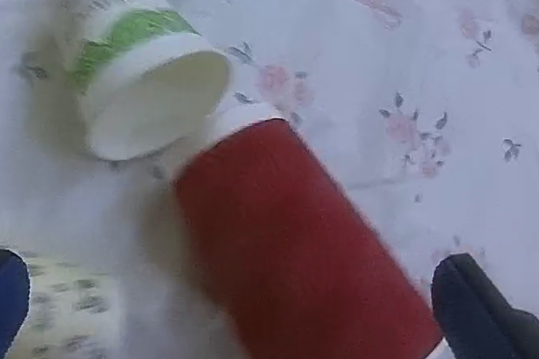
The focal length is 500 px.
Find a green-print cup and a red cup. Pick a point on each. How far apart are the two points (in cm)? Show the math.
Green-print cup: at (146, 76), depth: about 19.9 cm
Red cup: at (318, 300), depth: about 16.7 cm
Gap in the image plane: about 10.4 cm
Depth gap = 19.9 - 16.7 = 3.2 cm
Total distance = sqrt(gap in the image plane^2 + depth gap^2) = sqrt(10.4^2 + 3.2^2) = 10.9 cm
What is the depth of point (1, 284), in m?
0.10
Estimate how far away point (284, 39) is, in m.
0.28
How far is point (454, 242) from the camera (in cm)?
26.1
